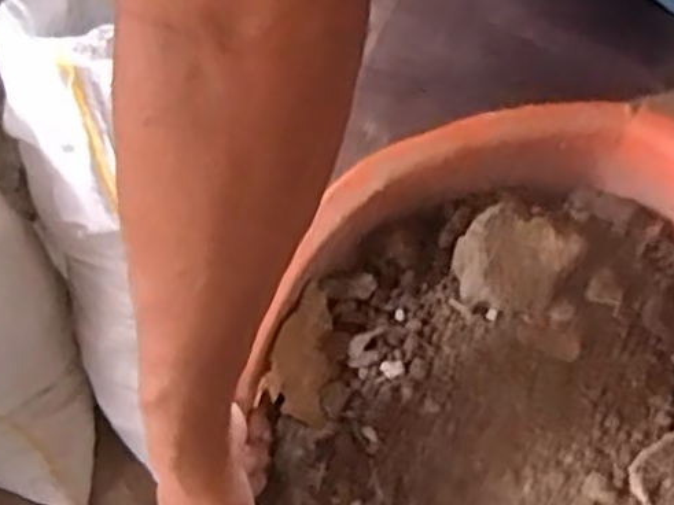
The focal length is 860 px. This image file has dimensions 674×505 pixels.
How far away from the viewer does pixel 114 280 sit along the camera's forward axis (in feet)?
2.83

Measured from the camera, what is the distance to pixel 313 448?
1.782 ft

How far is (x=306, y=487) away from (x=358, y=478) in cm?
4.0

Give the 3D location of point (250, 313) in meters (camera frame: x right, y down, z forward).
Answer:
(-0.042, 0.029, 0.397)

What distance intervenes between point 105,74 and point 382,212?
0.28 metres

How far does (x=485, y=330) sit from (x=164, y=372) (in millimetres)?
217

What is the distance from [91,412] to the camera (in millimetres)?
1040

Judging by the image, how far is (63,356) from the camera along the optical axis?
0.99 m

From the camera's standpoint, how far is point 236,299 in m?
0.39

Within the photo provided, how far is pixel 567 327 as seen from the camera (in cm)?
53.2

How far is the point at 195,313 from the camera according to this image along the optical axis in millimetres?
382

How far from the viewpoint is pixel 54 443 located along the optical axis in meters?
0.98

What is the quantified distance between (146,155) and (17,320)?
0.62 meters

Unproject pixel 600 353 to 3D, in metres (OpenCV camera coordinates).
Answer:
(0.149, 0.062, 0.528)

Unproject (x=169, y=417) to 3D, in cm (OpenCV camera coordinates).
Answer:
(-8.6, 8.4, 42.0)

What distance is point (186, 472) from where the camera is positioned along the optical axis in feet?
1.45
